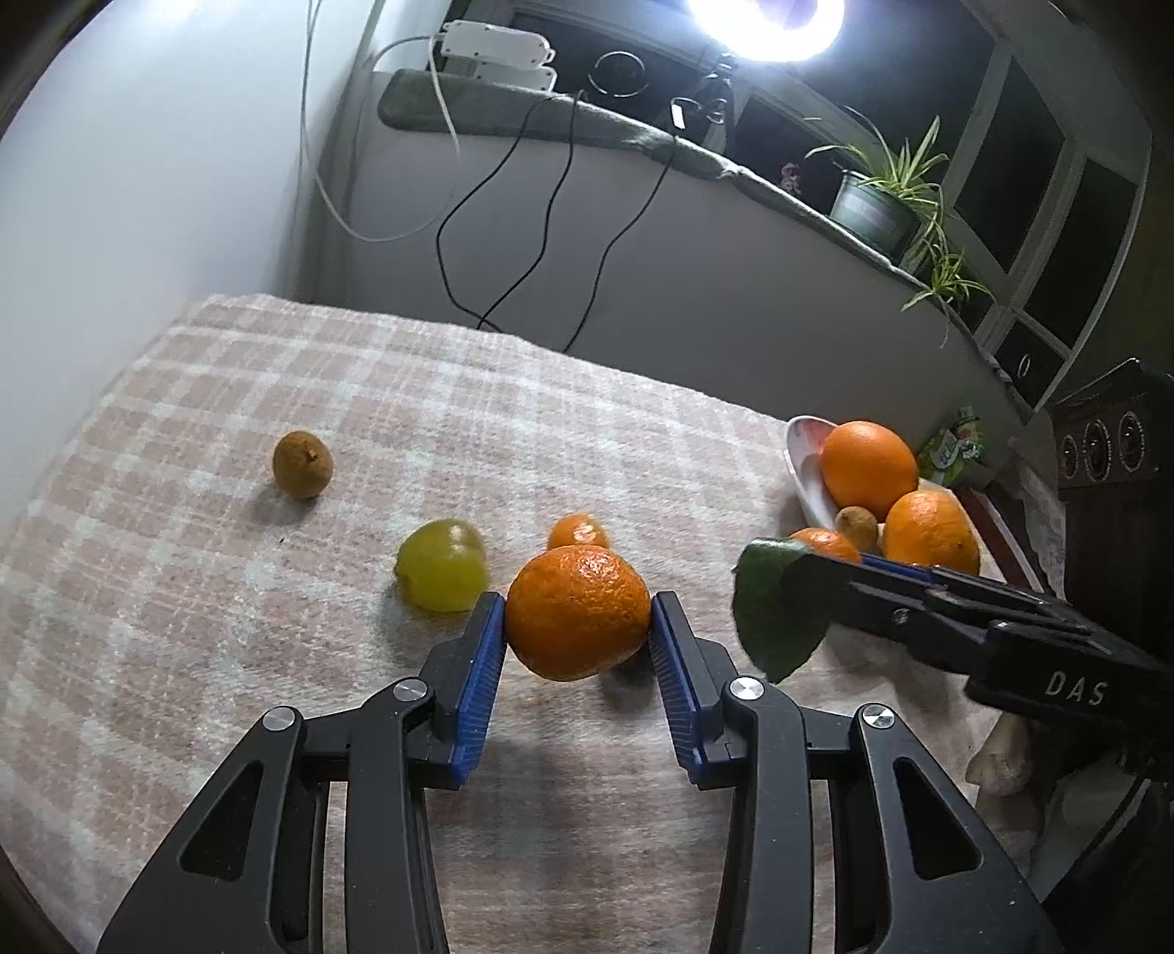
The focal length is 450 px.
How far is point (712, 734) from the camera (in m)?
0.070
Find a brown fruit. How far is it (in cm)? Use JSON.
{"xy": [303, 464], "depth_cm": 14.9}
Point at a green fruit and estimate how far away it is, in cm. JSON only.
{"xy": [441, 566], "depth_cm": 14.0}
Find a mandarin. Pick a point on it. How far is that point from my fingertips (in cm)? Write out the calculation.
Where the fingertips would meet: at (577, 604), depth: about 13.1 cm
Mandarin: at (578, 624), depth: about 10.4 cm
Forward = object depth - fingertip depth = 10.4 - 13.1 = -2.7 cm
Right of the fingertips: about 0.0 cm
Down from the fingertips: about -0.2 cm
Straight-line distance = sqrt(forward^2 + right^2 + down^2) = sqrt((-2.7)^2 + 0.0^2 + (-0.2)^2) = 2.7 cm
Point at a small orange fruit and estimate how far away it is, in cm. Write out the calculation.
Position in the image: (578, 530)
Opposite edges: (549, 531), (605, 531)
Size in the image = 605 - 549 = 56 px
Real size: about 2.2 cm
Depth = focal length * real size / size in the image = 450 * 2.2 / 56 = 17.7 cm
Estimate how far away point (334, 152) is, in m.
0.368
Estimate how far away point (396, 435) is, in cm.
20.2
